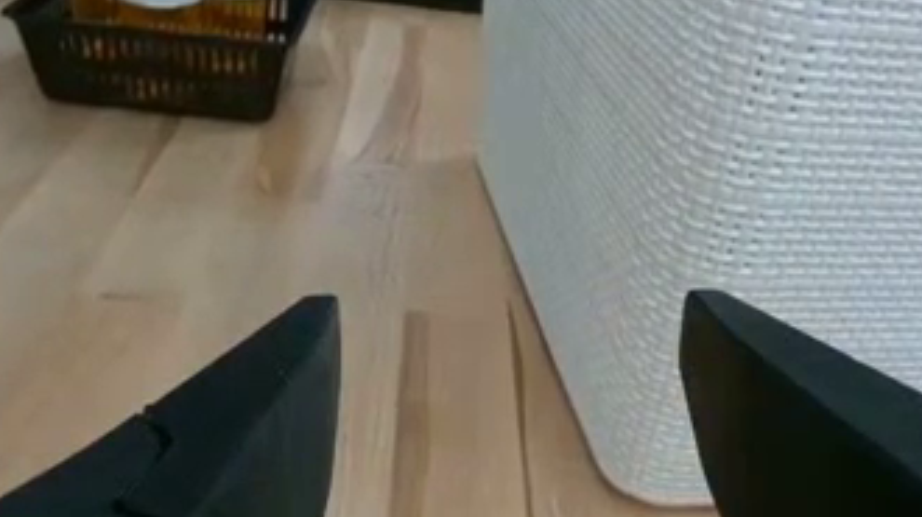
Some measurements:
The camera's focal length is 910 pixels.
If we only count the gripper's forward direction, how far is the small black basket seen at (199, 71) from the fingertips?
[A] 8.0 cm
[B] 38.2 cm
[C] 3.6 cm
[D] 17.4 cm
B
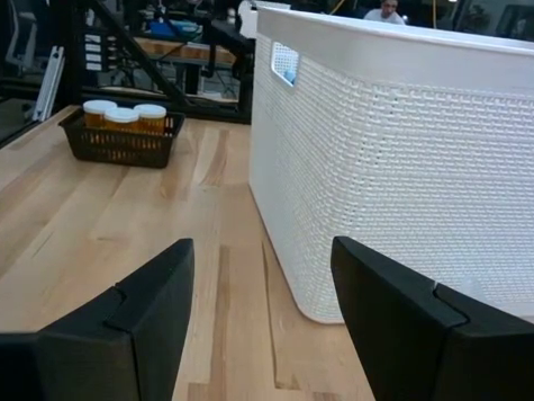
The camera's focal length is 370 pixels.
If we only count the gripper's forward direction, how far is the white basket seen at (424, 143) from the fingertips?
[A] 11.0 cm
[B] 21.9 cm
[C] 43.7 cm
A
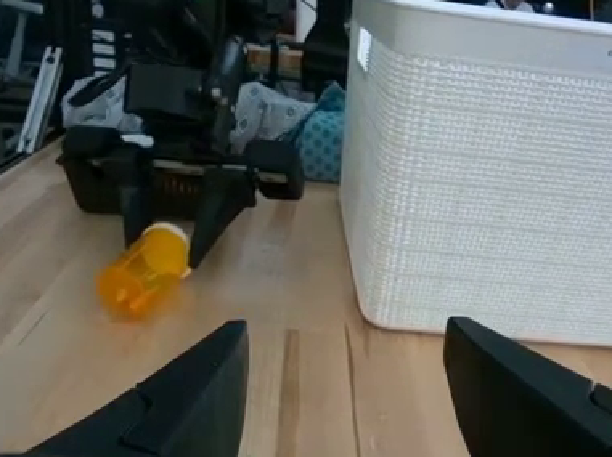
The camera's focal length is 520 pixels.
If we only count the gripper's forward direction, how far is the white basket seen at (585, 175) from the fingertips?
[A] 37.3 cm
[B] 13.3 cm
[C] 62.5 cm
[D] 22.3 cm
D
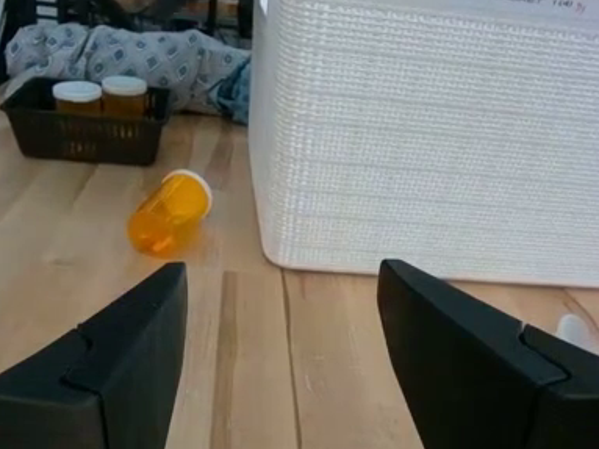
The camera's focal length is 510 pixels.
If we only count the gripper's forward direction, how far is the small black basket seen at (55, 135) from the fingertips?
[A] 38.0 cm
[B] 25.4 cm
A
